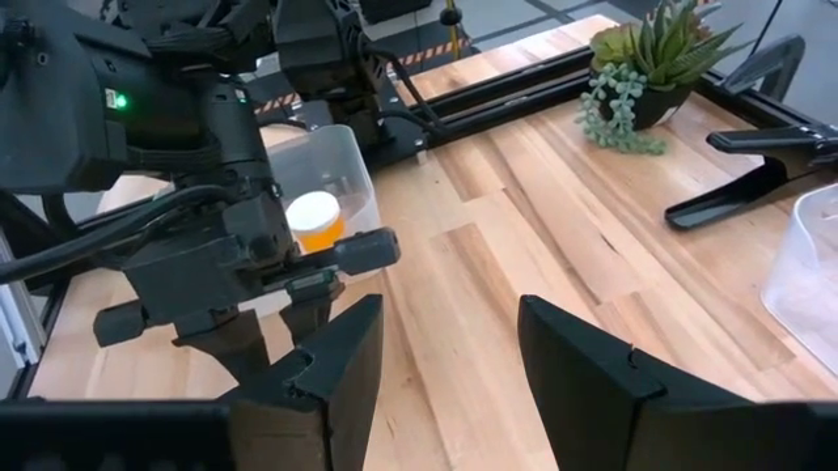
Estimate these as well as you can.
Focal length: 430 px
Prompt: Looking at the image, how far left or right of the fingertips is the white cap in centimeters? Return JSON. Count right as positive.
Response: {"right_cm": -9.6}

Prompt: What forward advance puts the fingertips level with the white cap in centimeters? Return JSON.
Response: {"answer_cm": 23.6}

